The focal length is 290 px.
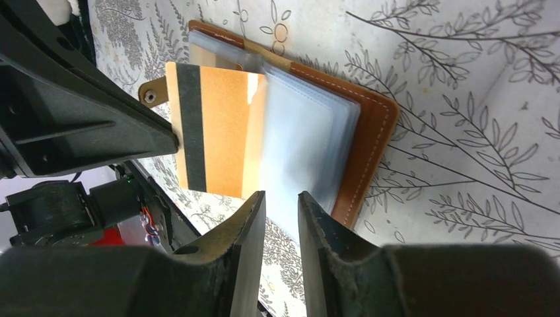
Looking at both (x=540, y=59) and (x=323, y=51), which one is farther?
(x=323, y=51)

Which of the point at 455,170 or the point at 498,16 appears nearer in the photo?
the point at 498,16

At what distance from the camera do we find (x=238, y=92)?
151 millimetres

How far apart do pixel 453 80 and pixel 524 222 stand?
5.3cm

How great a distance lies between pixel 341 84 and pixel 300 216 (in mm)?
63

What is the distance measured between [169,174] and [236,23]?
0.225 meters

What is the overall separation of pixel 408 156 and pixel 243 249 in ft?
0.254

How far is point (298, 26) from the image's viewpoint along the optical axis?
5.40 inches

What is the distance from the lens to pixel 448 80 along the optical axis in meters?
0.098

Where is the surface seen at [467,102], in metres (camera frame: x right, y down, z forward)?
(0.063, -0.020, 0.096)

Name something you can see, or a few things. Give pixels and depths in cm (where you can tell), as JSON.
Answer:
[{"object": "desk", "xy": [462, 79], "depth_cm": 9.5}, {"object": "clear page", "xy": [297, 145]}]

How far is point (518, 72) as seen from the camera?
0.276 feet

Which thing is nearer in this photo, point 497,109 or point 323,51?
point 497,109

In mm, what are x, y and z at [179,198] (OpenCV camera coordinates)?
(-123, 44, 341)

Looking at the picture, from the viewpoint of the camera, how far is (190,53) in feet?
0.623

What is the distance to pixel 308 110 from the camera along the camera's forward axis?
0.135 m

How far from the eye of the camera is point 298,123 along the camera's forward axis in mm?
142

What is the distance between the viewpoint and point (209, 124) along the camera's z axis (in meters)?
0.162
